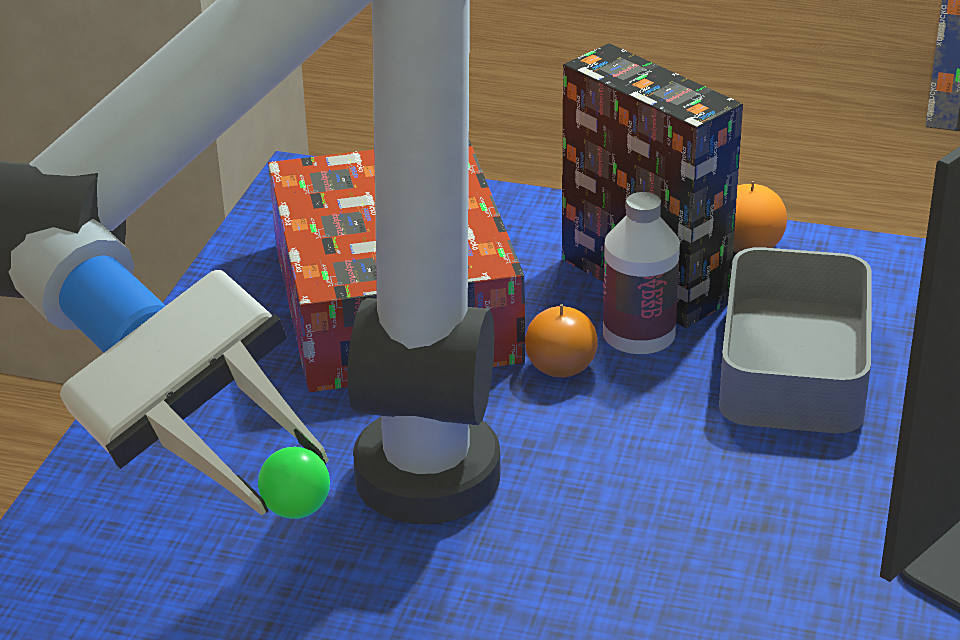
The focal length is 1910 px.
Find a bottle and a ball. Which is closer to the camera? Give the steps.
Bottle: at (641, 279), depth ≈ 167.4 cm
Ball: at (294, 482), depth ≈ 112.0 cm
Compare the depths: 112.0 < 167.4
Closer to the camera: ball
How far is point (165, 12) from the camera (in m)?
2.760
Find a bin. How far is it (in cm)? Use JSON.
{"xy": [797, 335], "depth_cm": 173.4}
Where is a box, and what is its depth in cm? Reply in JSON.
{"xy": [658, 154], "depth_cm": 168.0}
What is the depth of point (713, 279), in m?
1.746
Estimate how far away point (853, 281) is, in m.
1.751
